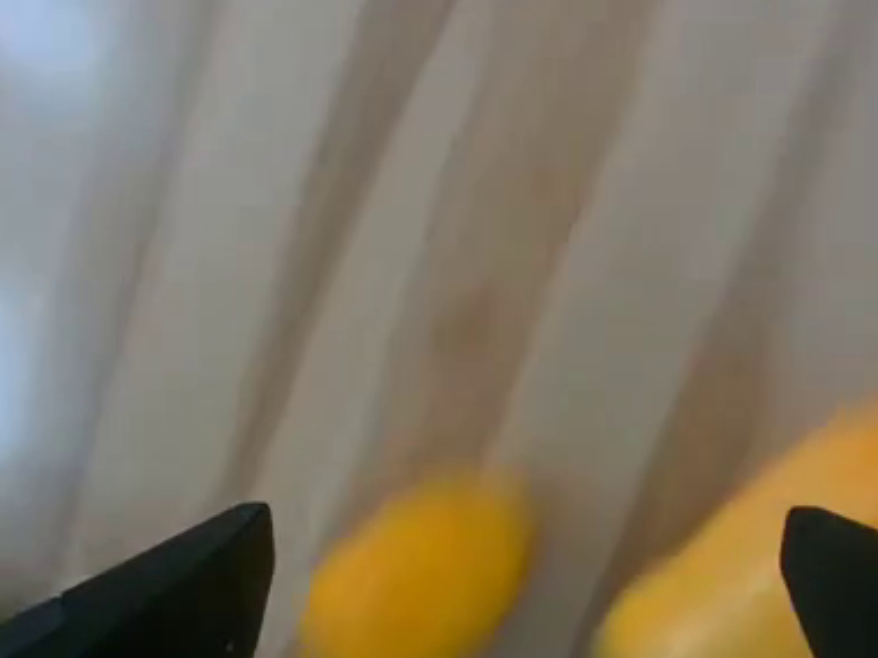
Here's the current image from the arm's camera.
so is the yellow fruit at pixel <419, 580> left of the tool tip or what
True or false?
True
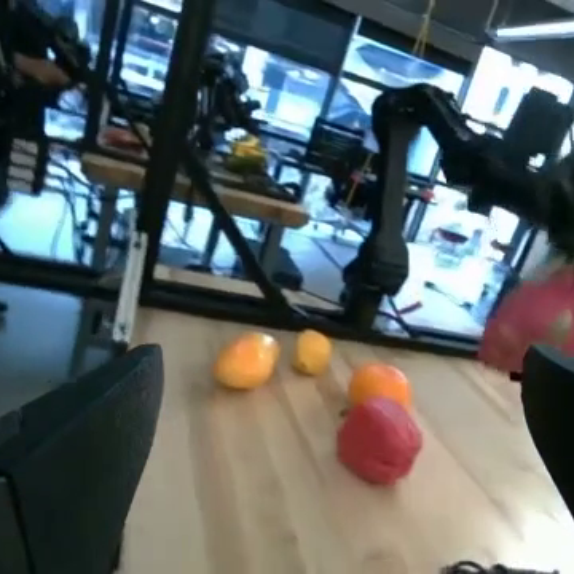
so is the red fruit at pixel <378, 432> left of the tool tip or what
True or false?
False
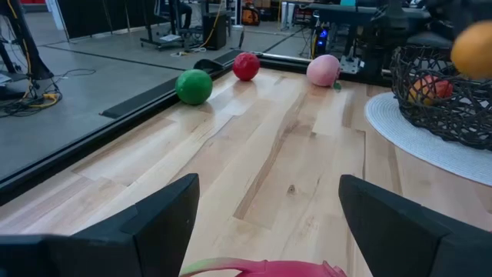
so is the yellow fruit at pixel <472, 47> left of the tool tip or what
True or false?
False
